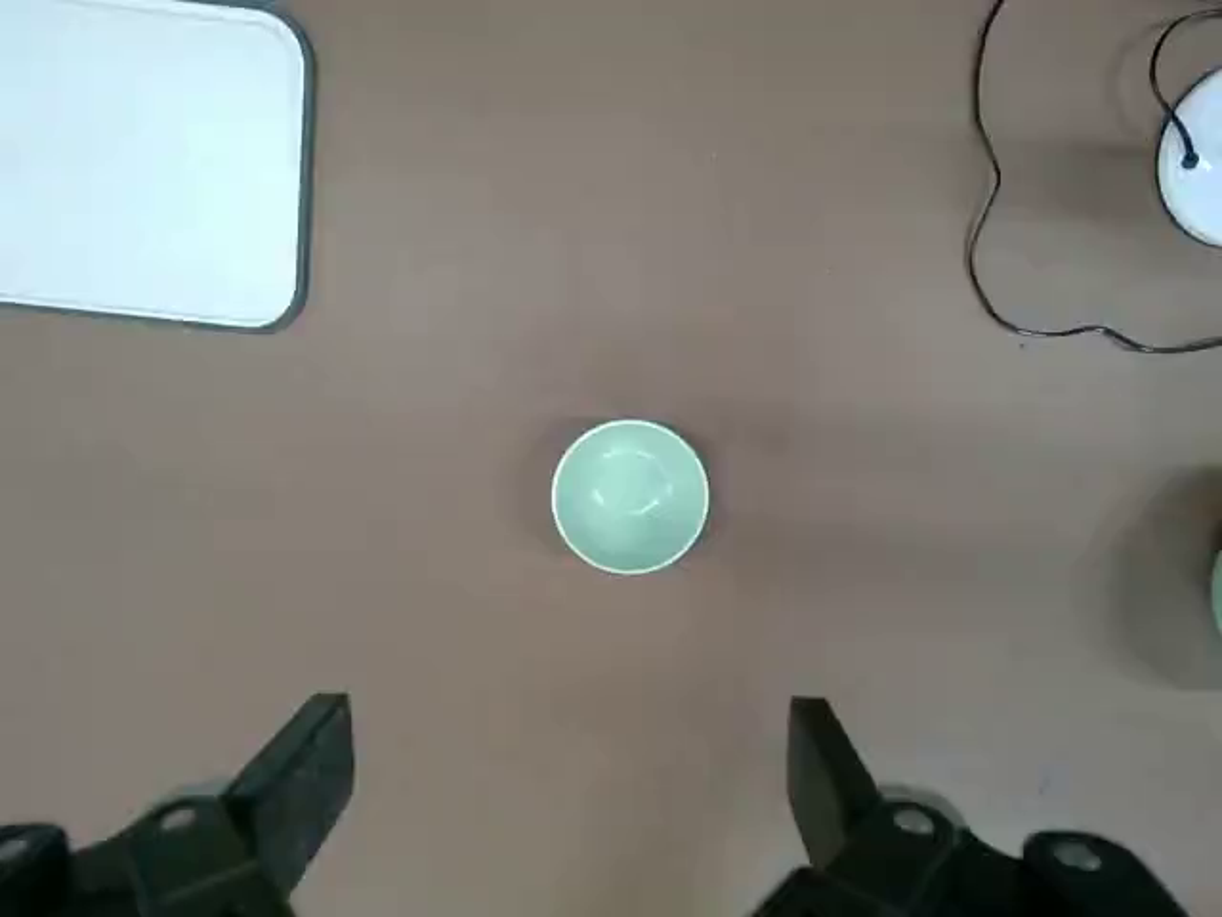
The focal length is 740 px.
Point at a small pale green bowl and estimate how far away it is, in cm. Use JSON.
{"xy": [631, 486], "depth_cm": 60.4}
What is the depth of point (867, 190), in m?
0.582
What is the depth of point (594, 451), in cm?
59.1
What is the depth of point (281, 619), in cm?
63.9
